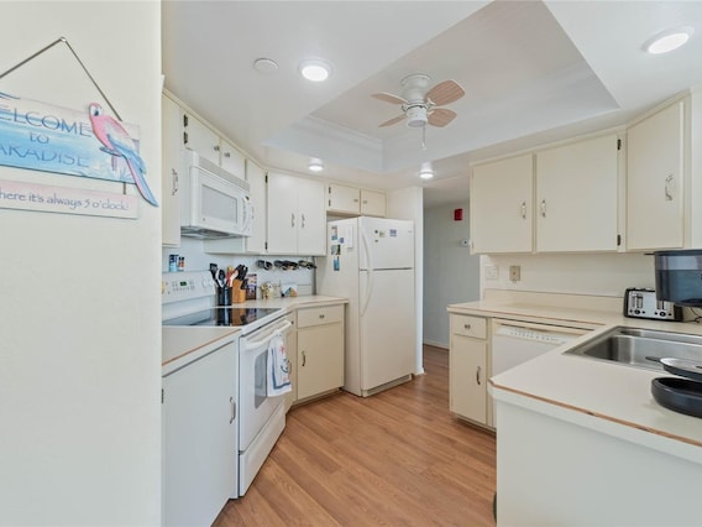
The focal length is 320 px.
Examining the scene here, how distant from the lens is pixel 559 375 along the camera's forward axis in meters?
0.99

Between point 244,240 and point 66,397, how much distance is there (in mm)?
2045

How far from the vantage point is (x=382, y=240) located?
3.12m

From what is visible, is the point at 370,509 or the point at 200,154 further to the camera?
the point at 200,154

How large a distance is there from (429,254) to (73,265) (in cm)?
462

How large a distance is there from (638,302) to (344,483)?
212 centimetres

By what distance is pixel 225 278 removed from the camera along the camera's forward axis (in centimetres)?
270

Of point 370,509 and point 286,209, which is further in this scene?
point 286,209

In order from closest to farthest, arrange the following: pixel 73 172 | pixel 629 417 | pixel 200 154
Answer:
pixel 73 172 → pixel 629 417 → pixel 200 154

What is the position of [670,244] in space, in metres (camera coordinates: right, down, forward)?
(1.75, -0.11, 1.72)

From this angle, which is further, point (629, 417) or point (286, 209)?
point (286, 209)

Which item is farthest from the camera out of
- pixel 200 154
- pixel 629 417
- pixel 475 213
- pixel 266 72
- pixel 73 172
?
pixel 475 213

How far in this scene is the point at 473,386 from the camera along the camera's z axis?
7.82ft

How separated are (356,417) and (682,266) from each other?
2286 mm

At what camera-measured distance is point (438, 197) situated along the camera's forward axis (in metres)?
4.12

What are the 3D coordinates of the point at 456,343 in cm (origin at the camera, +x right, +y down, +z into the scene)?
(83, 62, 250)

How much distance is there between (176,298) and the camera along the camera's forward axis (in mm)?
2209

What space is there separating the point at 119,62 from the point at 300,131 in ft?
6.80

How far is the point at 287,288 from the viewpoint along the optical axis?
3233mm

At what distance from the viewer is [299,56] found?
55.0 inches

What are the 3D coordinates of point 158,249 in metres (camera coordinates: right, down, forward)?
(-0.42, -0.03, 0.72)

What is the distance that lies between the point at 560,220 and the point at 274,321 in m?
2.14

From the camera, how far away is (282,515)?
5.22ft
